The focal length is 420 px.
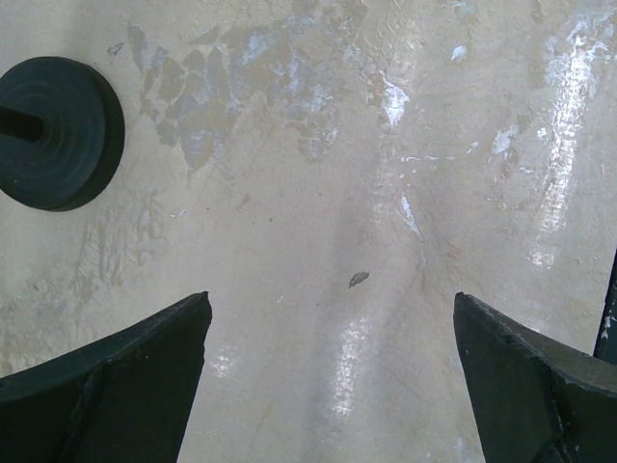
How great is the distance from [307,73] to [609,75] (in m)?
0.179

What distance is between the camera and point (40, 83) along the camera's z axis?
310mm

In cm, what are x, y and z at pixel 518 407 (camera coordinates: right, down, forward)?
(4.7, 3.9, 8.7)

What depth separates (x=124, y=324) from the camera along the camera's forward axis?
0.306 meters

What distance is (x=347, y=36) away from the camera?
26.1 centimetres

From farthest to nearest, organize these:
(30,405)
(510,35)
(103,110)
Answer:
1. (103,110)
2. (510,35)
3. (30,405)

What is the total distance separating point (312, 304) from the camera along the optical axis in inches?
10.45

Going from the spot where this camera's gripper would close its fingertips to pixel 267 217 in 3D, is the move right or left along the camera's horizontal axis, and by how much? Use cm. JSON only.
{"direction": "left", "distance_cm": 3.4}

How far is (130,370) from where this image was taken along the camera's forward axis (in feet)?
0.320

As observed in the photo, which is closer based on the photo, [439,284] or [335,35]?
[439,284]

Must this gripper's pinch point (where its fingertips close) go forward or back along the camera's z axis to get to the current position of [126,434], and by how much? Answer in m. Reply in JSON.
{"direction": "back", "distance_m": 0.052}

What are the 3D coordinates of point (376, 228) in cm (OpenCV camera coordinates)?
(4.3, -0.2, 25.4)

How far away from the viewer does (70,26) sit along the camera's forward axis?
0.323 meters

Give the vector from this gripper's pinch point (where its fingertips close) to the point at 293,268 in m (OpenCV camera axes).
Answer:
(-0.017, -0.002, 0.121)

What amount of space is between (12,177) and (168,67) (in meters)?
0.136

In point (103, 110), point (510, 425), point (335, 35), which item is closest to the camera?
point (510, 425)

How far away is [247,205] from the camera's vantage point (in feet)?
0.917

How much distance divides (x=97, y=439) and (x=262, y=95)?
0.761 ft

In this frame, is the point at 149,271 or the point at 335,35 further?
the point at 149,271

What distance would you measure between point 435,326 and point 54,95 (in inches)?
11.83

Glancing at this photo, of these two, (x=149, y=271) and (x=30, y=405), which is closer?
(x=30, y=405)

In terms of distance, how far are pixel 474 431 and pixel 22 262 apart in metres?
0.340

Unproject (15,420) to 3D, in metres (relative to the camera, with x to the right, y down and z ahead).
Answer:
(-0.043, 0.028, 0.066)

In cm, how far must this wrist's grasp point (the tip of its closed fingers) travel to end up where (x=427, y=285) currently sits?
11.6

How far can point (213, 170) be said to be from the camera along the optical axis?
28.7 cm

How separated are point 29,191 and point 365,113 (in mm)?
242

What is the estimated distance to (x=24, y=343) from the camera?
0.331 metres
